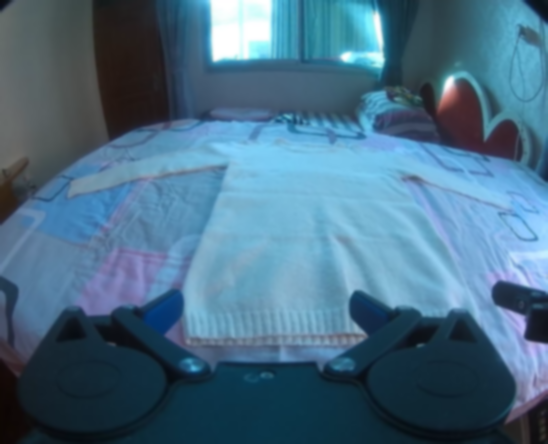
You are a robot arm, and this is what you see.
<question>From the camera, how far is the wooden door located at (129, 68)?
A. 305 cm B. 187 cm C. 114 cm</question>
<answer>B</answer>
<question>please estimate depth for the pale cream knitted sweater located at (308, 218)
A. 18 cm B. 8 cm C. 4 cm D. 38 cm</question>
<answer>D</answer>
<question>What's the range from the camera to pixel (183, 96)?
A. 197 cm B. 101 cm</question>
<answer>A</answer>
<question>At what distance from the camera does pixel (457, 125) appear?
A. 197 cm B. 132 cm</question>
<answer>B</answer>
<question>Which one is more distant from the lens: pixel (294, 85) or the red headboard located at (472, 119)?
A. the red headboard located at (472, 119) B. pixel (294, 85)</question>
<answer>B</answer>
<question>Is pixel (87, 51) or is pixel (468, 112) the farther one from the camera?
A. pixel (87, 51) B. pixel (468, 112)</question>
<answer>A</answer>
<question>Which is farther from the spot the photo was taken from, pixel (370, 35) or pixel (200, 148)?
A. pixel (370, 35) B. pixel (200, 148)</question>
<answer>A</answer>
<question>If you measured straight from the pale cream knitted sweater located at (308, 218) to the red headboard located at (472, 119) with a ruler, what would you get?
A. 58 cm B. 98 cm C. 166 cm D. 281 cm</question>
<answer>C</answer>
